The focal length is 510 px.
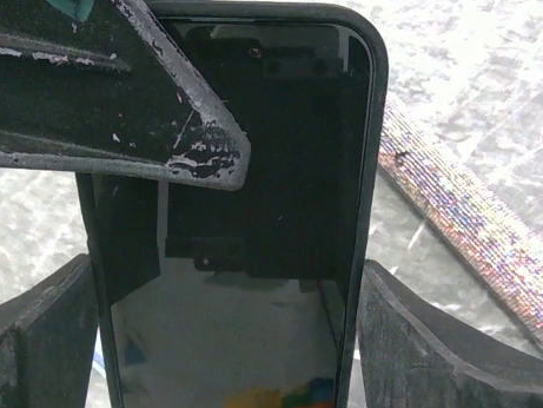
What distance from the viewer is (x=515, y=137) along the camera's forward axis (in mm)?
356

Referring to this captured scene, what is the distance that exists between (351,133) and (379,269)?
3.6 centimetres

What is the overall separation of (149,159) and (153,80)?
0.018 m

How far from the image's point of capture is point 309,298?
0.142 meters

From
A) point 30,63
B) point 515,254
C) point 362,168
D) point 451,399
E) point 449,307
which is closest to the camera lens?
point 451,399

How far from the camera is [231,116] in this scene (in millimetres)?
119

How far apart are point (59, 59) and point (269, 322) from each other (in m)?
0.088

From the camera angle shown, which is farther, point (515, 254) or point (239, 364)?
point (515, 254)

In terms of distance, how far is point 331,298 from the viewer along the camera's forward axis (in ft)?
0.467

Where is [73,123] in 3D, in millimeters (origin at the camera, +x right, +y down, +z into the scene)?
(-44, -18, 111)

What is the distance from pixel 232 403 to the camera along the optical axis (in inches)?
6.23

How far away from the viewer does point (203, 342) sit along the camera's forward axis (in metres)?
0.149

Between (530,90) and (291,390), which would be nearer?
(291,390)

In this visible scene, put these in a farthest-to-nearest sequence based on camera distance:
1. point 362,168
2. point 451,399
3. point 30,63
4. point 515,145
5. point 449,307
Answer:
point 515,145 → point 449,307 → point 362,168 → point 30,63 → point 451,399

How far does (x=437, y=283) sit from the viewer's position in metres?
0.322

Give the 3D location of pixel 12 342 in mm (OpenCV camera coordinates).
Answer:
(-45, 24, 87)

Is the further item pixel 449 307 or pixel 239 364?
pixel 449 307

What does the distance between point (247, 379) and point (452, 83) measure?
0.994ft

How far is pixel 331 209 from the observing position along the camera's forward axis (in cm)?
13.2

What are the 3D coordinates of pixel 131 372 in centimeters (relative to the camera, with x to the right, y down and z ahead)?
(-4.3, 5.1, 15.3)

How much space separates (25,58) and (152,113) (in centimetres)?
2.8

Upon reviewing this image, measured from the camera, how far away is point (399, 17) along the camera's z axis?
41.5cm
